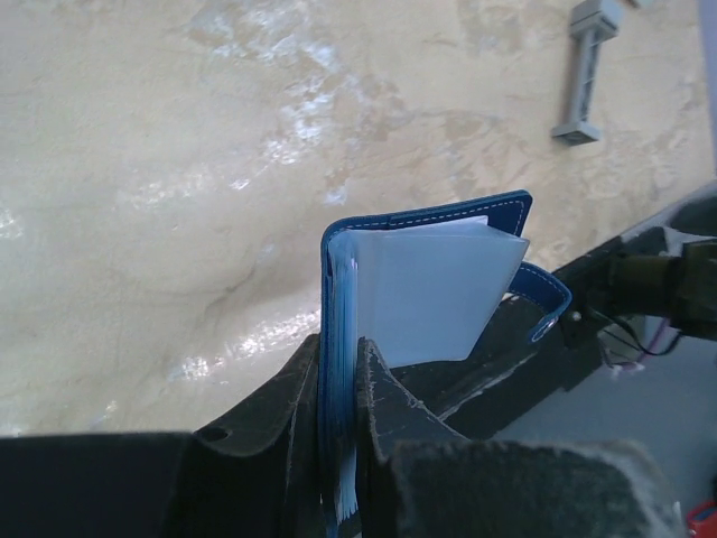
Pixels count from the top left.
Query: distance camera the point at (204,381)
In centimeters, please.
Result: Approximately 28.6 centimeters
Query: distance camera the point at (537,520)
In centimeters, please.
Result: Approximately 2.9 centimeters
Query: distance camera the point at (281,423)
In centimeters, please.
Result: Approximately 7.7 centimeters
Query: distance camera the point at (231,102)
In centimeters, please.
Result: Approximately 28.3 centimeters
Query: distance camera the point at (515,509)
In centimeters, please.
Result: Approximately 3.0 centimeters
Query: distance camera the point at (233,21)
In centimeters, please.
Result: Approximately 28.1 centimeters
